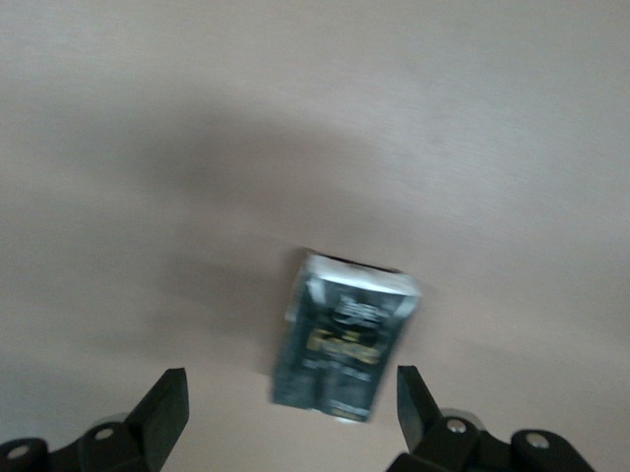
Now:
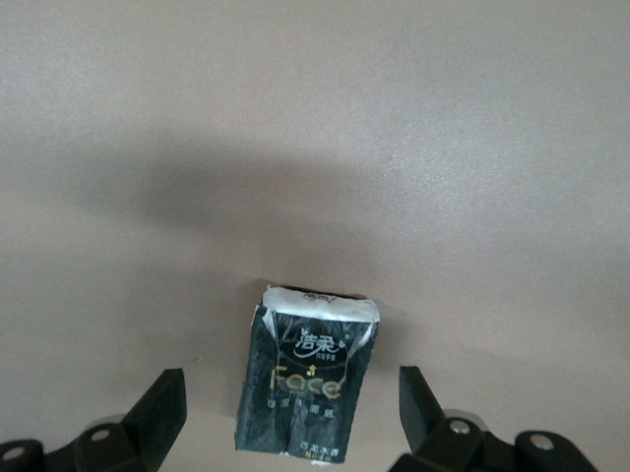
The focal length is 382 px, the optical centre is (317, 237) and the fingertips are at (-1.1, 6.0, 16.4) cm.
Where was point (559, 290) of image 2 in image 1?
[576, 279]
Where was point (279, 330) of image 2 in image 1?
[321, 296]
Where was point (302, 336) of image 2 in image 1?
[342, 303]
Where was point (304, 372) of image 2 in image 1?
[343, 336]
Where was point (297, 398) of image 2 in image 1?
[333, 360]
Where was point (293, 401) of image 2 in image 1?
[329, 363]
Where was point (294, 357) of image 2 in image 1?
[334, 322]
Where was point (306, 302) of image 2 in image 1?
[349, 272]
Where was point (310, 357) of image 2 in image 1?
[350, 323]
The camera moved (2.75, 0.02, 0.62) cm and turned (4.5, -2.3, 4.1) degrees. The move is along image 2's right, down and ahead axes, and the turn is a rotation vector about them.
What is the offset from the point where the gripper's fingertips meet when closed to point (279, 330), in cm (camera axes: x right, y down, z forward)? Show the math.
Match in image 1: (321, 296)
Lens distortion: small
Corrected for the turn = (321, 296) rotated by (-4.5, 2.3, -4.1) degrees = (342, 326)
Parallax in x = 342 − 279 = 63 px
Pixels from centre = 342 − 317 = 25 px
Depth = (focal length × move right − pixels from centre × move ahead) ÷ parallax = (382 × 2.75 − 25 × 0.62) ÷ 63 = (1050.5 − 15.5) ÷ 63 = 1035 ÷ 63 = 16.4 cm
Right of the camera = (x − centre x) × depth ÷ focal length = (279 − 317) × 16.4 ÷ 382 = -1.6 cm
Down from the camera = (y − centre y) × depth ÷ focal length = (330 − 237) × 16.4 ÷ 382 = 4.0 cm
Offset = (right, down, depth) − fingertips = (-1.6, 4.0, 16.4) − (-1.1, 6.0, 16.4) = (-0.5, -2.0, 0.0) cm
Between the fingers? no
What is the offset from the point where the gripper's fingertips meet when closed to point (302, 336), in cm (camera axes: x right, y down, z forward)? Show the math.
Match in image 1: (342, 303)
Lens distortion: small
Corrected for the turn = (342, 303) rotated by (-4.5, 2.3, -4.1) degrees = (364, 332)
Parallax in x = 364 − 302 = 62 px
Pixels from centre = 364 − 317 = 47 px
Depth = (focal length × move right − pixels from centre × move ahead) ÷ parallax = (382 × 2.75 − 47 × 0.62) ÷ 62 = (1050.5 − 29.14) ÷ 62 = 1021.36 ÷ 62 = 16.5 cm
Right of the camera = (x − centre x) × depth ÷ focal length = (302 − 317) × 16.5 ÷ 382 = -0.6 cm
Down from the camera = (y − centre y) × depth ÷ focal length = (336 − 237) × 16.5 ÷ 382 = 4.3 cm
Offset = (right, down, depth) − fingertips = (-0.6, 4.3, 16.5) − (-1.1, 6.0, 16.4) = (0.5, -1.7, 0.1) cm
Between the fingers? maybe
